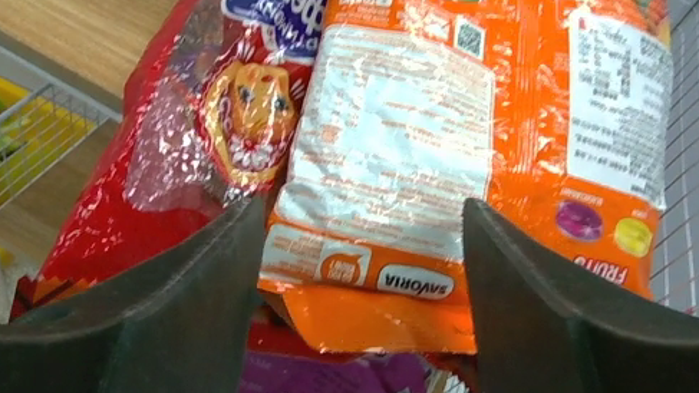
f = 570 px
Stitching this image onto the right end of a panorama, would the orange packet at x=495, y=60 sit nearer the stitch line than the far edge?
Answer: No
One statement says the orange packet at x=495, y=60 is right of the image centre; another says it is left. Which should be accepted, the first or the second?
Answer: The first
